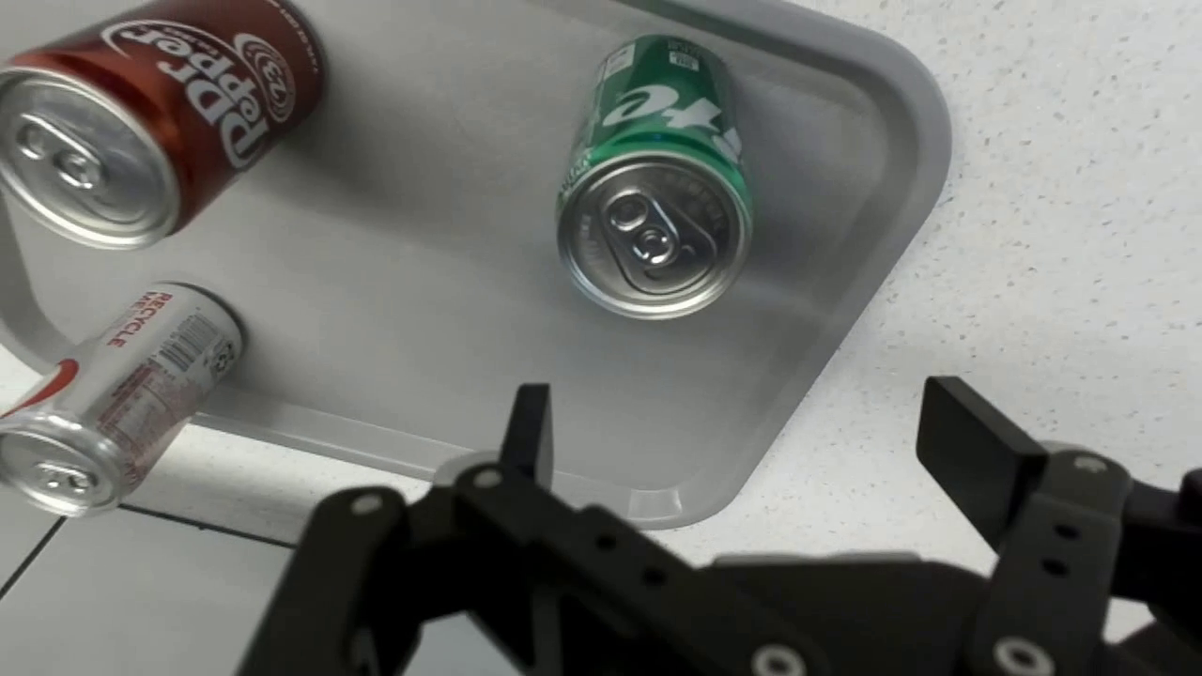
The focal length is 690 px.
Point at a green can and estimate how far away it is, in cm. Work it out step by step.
Pixel: (657, 123)
Edges: (565, 177), (744, 177)
Size in the image = 744 − 565 = 179 px
Physical size ≈ 4.5 cm
Distance = focal length × physical size / size in the image = 690 × 4.5 / 179 = 17.3 cm
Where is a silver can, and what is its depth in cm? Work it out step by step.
Pixel: (149, 367)
Edges: (80, 358), (163, 452)
Size in the image = √((163 − 80)² + (452 − 358)²) = 125 px
Physical size ≈ 5.0 cm
Distance = focal length × physical size / size in the image = 690 × 5.0 / 125 = 27.6 cm
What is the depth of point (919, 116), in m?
0.254
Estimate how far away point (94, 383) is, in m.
0.279
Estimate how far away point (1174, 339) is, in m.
0.311
